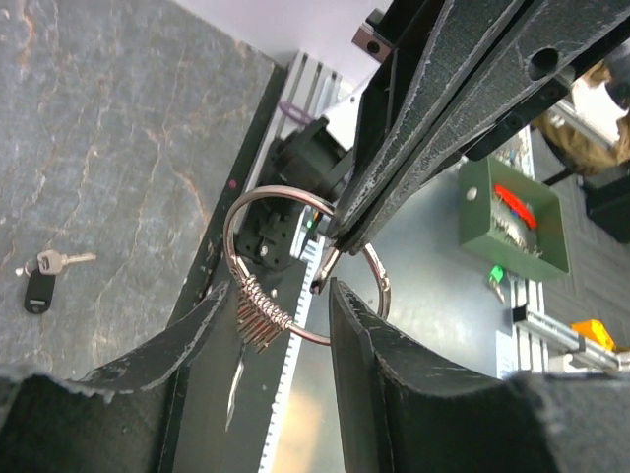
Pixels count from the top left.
camera depth of the silver key (inches)	16.0
distance from camera to the point at (432, 339) (inches)	24.7
